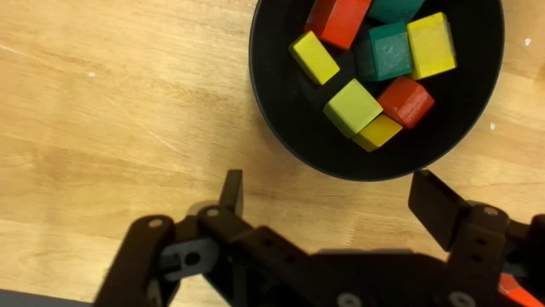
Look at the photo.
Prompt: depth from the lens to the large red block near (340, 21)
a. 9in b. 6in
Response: a.

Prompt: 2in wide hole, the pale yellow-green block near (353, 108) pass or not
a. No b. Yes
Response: b.

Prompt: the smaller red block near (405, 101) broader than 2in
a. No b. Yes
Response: a.

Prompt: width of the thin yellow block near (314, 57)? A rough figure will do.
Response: 1in

